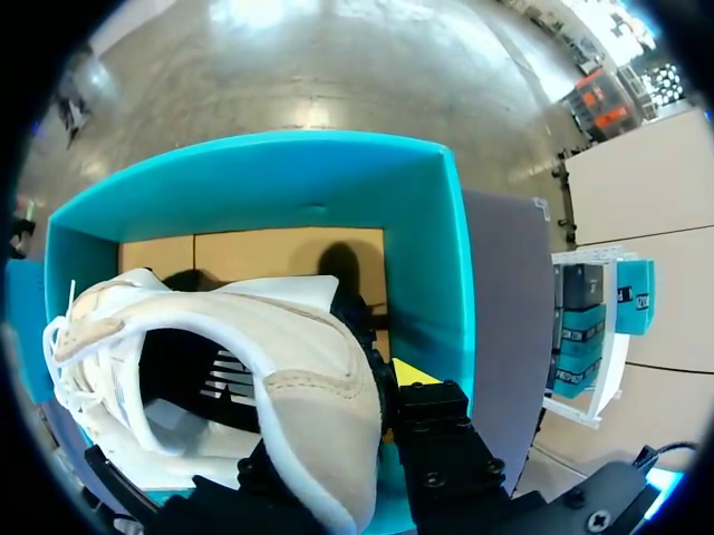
Range to the surface at x=259, y=177, in inches? Leave out the unit.
Answer:
5.0
The surface at x=422, y=188 or the surface at x=314, y=80, farther from camera?
Answer:
surface at x=314, y=80
Estimate the camera's range to the surface at x=499, y=254. Use inches. Leave out the unit.
Answer:
11.9
Between the surface at x=314, y=80 and the surface at x=432, y=124, how far is it, in inches? Leave out the unit.
Answer:
30.8
Please tell me whether the surface at x=314, y=163 or the surface at x=432, y=124 is farther from the camera.
Answer:
surface at x=432, y=124
How far into the scene is the surface at x=199, y=123, counting from the camera, in inches? Leave out the unit.
Answer:
33.8
